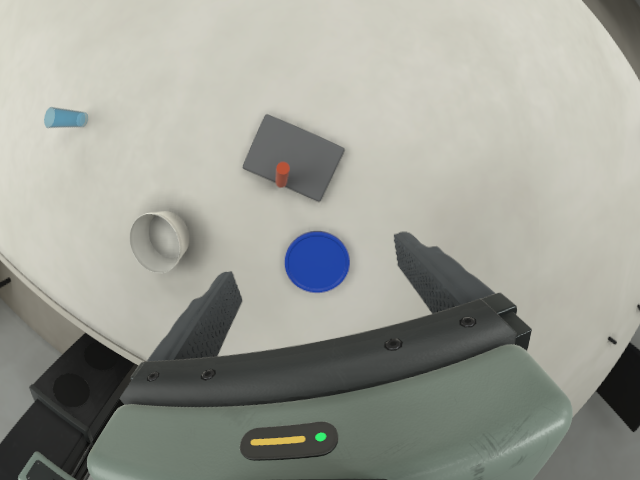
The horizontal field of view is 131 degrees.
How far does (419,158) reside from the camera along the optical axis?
0.404 meters

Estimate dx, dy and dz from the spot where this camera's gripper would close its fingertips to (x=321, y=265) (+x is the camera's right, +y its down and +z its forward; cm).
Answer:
(0.6, 2.1, 25.9)

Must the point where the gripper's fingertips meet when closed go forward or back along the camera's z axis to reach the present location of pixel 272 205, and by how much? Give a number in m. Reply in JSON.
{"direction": "forward", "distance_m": 0.237}

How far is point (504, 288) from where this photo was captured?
1.563ft

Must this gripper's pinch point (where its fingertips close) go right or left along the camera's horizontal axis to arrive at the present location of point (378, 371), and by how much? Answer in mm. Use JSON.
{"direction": "right", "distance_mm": 16}

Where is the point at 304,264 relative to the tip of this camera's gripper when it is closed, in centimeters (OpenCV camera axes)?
(-2.1, 1.9, 25.8)

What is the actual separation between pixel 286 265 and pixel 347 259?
9.7 centimetres

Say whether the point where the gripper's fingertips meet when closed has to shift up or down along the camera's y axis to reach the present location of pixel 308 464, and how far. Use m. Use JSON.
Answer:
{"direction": "down", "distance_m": 0.019}

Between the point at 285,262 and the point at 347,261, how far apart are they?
0.323 feet

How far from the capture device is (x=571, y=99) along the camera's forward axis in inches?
14.25

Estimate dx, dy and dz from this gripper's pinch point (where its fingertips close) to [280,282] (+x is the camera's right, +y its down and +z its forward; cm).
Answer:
(-6.3, 5.1, 27.4)

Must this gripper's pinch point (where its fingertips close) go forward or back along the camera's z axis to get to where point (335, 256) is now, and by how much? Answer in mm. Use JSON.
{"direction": "forward", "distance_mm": 255}

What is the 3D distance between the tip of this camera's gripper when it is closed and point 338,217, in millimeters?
253

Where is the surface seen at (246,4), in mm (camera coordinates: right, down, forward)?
(-118, -377, 324)

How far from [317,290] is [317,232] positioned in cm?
9.9

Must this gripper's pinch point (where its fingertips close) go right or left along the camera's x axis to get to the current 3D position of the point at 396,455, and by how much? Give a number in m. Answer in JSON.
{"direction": "right", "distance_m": 0.016}

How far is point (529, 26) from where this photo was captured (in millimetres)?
322

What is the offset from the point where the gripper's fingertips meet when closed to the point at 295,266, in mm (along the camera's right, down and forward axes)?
(-36, 23, 259)

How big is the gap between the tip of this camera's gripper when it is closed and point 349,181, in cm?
25.8

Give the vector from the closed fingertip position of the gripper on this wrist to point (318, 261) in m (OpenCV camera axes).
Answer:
(0.001, 0.014, 0.257)
